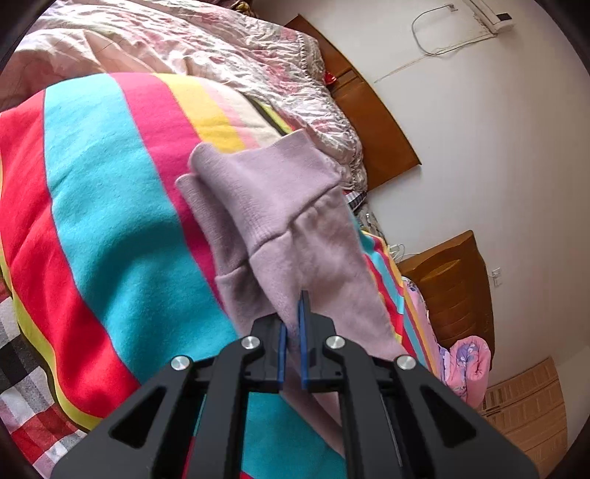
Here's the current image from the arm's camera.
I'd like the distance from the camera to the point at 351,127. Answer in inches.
50.2
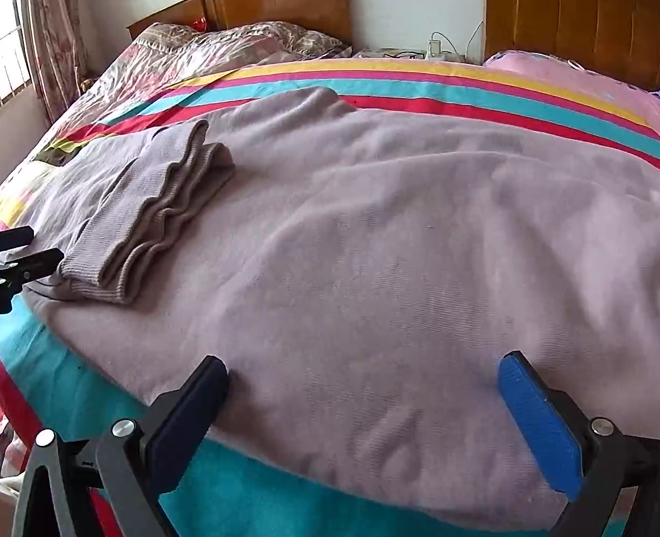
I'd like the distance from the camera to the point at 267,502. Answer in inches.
3.9
